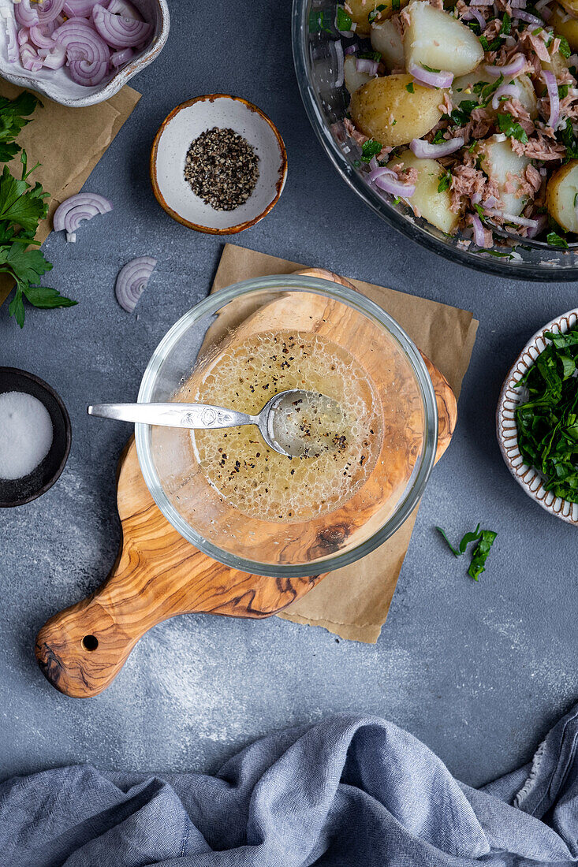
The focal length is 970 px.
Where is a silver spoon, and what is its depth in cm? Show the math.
Position in the image: (213, 418)
Edge pixels: (87, 411), (341, 418)
Size in the image = sqrt((341 - 87)**2 + (418 - 411)**2) = 254 px
True size ~ 14.2 cm
Depth = focal length * true size / size in the image = 970 * 14.2 / 254 = 54.2 cm
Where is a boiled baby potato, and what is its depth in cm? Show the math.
Position in the image: (395, 109)
Edge pixels: (350, 110), (438, 109)
Size in the image = sqrt((438 - 350)**2 + (110 - 109)**2) = 88 px
True size ~ 4.8 cm
Depth = focal length * true size / size in the image = 970 * 4.8 / 88 = 52.9 cm
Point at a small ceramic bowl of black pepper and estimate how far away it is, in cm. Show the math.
Position in the image: (218, 165)
Edge pixels: (210, 94), (225, 234)
Size in the image = sqrt((225 - 210)**2 + (234 - 94)**2) = 141 px
True size ~ 8.5 cm
Depth = focal length * true size / size in the image = 970 * 8.5 / 141 = 58.5 cm
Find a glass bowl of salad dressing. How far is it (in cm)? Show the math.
Position in the image: (342, 449)
Edge pixels: (272, 574), (308, 277)
Size in the image = sqrt((308 - 272)**2 + (574 - 277)**2) = 299 px
True size ~ 16.8 cm
Depth = focal length * true size / size in the image = 970 * 16.8 / 299 = 54.5 cm
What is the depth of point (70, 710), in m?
0.61
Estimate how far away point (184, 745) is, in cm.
61.8
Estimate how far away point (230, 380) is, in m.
0.55
